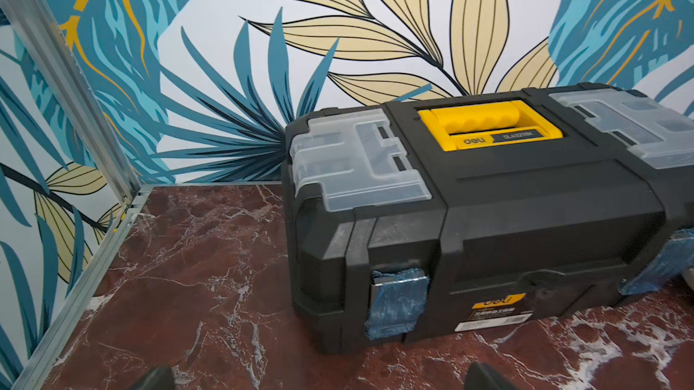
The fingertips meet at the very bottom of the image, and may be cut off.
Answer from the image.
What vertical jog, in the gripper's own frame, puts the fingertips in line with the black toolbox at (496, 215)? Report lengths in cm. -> down by 2.2 cm
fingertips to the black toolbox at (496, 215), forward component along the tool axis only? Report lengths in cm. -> 13.7 cm
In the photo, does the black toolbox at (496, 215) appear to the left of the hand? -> nope
